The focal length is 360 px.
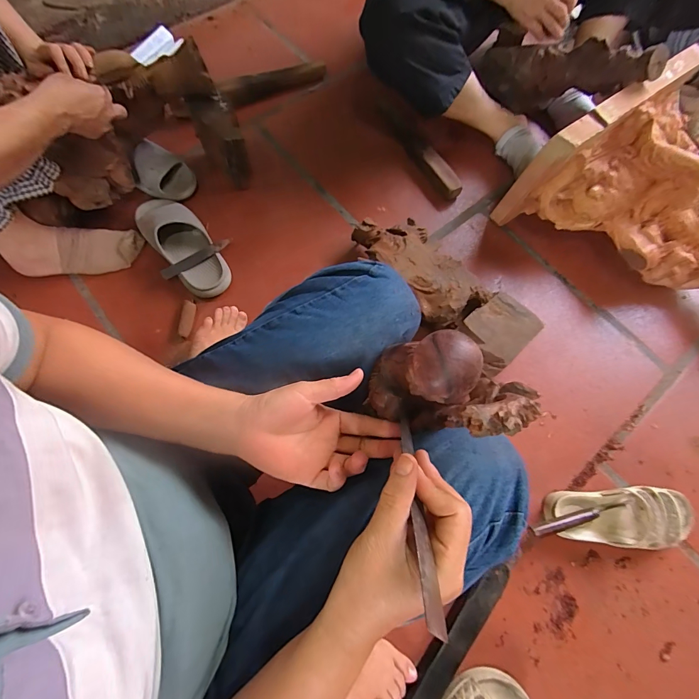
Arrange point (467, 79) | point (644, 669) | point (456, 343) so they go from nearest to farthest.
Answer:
point (456, 343) → point (644, 669) → point (467, 79)

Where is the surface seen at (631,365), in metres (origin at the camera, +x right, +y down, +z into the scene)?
(0.541, 0.031, 0.693)

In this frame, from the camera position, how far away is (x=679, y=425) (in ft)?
2.150

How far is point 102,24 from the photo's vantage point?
0.853 m

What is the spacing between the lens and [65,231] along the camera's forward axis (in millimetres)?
657

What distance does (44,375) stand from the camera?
297 millimetres

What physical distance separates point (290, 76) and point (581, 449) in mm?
1039

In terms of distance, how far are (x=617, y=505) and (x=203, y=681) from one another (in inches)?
24.05

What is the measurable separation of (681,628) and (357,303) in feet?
2.288

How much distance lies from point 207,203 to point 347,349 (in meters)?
0.607

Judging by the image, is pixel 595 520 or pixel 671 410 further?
pixel 671 410

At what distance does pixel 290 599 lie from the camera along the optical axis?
0.301m

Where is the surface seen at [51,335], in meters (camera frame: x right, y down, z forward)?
(-0.254, -0.011, 0.307)

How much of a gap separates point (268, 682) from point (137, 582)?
4.68 inches

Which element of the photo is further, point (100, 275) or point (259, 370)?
point (100, 275)

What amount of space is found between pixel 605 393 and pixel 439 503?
23.73 inches

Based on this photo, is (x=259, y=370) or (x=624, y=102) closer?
(x=259, y=370)

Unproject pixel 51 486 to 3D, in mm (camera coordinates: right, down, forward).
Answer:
(-169, 78, 205)

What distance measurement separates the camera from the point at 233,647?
0.992ft

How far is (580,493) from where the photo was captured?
0.587 metres

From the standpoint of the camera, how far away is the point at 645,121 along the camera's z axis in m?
0.621

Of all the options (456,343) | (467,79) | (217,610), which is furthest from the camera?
(467,79)

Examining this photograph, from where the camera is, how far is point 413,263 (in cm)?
65.1
